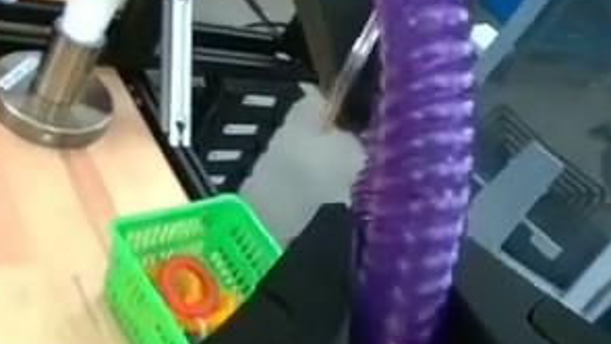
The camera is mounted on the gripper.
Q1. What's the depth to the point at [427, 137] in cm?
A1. 7.1

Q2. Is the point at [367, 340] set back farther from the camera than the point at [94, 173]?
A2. No.

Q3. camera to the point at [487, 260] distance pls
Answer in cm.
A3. 8.6

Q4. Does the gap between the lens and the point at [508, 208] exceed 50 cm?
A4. Yes.

